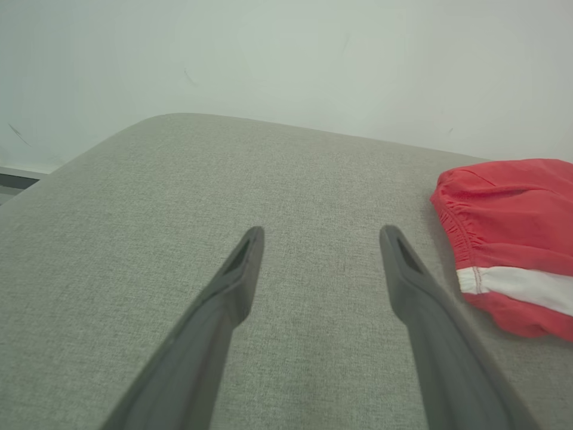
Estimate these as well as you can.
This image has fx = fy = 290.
I'd like the distance from the camera to point column 252, row 130.
45.1 cm
Please compute the straight-line distance between point column 532, row 102 and point column 150, row 191.
75.2 cm
For point column 150, row 191 and point column 532, row 102, which is farther from the camera?
Point column 532, row 102
Looking at this photo, what's the depth of point column 286, row 77?
62.7 cm
Of the two, point column 371, row 292 and point column 558, row 38, which is closest to the camera?
Point column 371, row 292
how far away is point column 336, row 405 from the camera in this shot
16.3 cm
What is the true 3D distance from point column 252, row 130 to point column 286, row 77?
24.5 cm
How distant is point column 371, row 292 from point column 336, row 405?
8.2 cm
